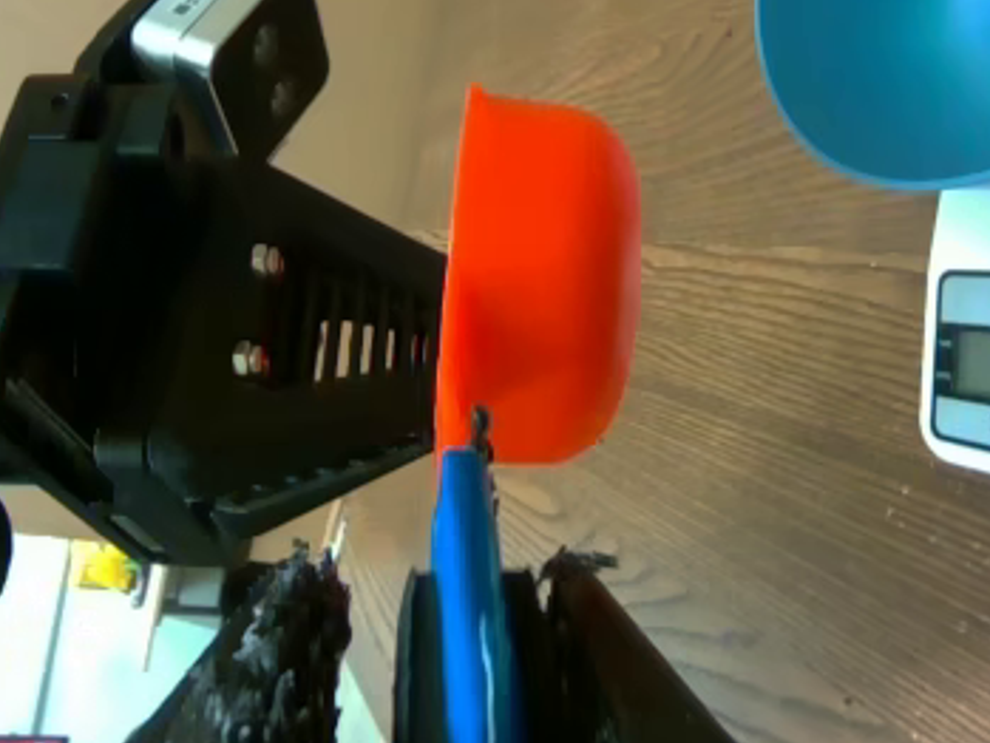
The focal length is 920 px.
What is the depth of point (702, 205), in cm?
48.2
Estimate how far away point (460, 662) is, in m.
0.073
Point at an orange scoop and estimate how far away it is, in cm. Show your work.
Location: (546, 250)
Endpoints: (525, 460), (560, 107)
Apparent size = √((560 - 525)² + (460 - 107)²) = 355 px
Real size ≈ 5.6 cm
Distance from the camera = focal length · real size / apparent size = 920 · 5.6 / 355 = 14.5 cm
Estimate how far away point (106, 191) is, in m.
0.159
